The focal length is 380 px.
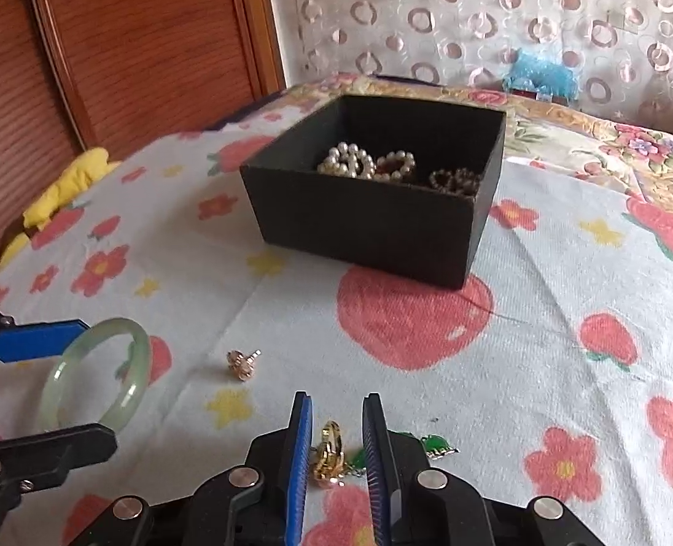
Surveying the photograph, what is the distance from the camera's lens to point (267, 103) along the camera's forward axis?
118.9 centimetres

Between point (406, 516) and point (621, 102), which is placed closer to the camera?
point (406, 516)

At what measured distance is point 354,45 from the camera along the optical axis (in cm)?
189.2

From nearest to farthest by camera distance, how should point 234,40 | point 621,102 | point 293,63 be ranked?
1. point 234,40
2. point 621,102
3. point 293,63

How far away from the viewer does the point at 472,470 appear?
12.2 cm

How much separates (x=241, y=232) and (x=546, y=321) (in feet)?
0.642

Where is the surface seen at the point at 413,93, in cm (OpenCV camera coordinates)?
(27.1, -64.6, 122.6)

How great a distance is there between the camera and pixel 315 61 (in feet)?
6.724

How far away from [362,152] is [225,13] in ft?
3.869

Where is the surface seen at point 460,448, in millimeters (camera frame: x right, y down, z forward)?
(48, 67, 129)

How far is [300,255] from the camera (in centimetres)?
22.4

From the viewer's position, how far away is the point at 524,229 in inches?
8.60

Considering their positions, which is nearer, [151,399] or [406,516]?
[406,516]

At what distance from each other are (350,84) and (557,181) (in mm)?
1228

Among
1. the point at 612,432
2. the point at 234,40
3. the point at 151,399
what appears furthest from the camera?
the point at 234,40

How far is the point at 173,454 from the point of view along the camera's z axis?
0.140 m

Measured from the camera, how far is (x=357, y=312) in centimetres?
18.6

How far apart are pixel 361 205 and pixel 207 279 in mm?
105

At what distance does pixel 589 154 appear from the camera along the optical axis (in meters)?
0.863

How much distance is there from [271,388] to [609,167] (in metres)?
1.072

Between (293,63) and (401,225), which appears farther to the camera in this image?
(293,63)

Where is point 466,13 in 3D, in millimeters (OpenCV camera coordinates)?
(647, -1341, 1513)

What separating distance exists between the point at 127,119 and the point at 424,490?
1.080 m
